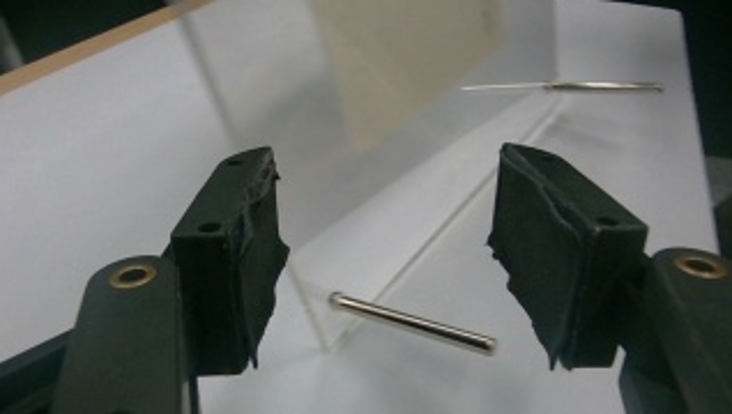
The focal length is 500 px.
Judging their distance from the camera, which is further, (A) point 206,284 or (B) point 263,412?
(B) point 263,412

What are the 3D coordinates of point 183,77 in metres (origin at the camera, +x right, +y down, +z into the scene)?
(-0.159, -0.113, 0.431)

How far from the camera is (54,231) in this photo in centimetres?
26.0

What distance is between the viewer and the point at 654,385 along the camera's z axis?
7.2 centimetres

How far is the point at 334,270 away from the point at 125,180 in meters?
0.153

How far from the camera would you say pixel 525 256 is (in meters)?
0.099

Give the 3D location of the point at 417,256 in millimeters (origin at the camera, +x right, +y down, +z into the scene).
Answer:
(25, 24, 242)

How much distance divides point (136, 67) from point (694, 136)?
448 millimetres

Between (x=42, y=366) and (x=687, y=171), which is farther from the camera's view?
(x=687, y=171)

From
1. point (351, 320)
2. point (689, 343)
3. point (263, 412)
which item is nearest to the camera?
point (689, 343)

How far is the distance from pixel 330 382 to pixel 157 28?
0.494 meters

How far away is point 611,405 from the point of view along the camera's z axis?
177 millimetres

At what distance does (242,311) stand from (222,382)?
12.0cm

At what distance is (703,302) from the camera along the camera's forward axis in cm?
6.5

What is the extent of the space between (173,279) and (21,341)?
0.178m

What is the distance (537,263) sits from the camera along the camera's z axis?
94mm

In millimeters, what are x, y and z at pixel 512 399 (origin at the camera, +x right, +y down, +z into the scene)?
(52, 69, 180)

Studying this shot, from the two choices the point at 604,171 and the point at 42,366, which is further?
the point at 604,171

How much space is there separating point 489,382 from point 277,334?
0.085m

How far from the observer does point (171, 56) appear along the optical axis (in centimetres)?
47.5

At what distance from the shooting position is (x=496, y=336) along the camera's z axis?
20.2cm

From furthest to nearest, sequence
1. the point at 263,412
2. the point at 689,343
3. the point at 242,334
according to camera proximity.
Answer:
the point at 263,412 > the point at 242,334 > the point at 689,343

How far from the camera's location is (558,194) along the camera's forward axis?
0.088 m
